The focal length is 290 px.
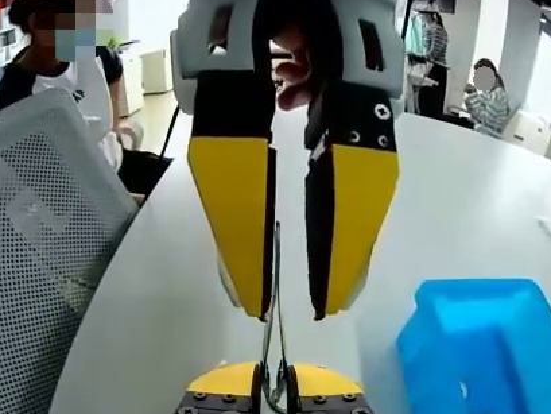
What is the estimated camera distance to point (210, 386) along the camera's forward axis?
0.080 metres

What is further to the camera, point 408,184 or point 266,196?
point 408,184

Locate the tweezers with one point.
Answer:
(275, 313)

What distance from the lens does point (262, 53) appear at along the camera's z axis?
0.077 m

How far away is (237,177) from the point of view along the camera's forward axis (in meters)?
0.070

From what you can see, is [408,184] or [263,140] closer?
[263,140]

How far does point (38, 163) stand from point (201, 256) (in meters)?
0.167

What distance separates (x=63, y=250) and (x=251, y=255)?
0.207 m

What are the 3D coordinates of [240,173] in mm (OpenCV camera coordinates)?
(-9, -8, 70)

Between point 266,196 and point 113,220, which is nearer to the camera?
point 266,196

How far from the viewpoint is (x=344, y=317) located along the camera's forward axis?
7.22 inches

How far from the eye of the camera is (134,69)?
2.801 meters

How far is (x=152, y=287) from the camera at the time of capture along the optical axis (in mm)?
193

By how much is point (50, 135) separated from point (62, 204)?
6.4 centimetres

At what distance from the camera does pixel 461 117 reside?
1.839m

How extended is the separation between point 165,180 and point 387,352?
0.290m

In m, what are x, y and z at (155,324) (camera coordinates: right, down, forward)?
(-0.082, 0.077, 0.168)

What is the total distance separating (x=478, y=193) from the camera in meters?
0.357
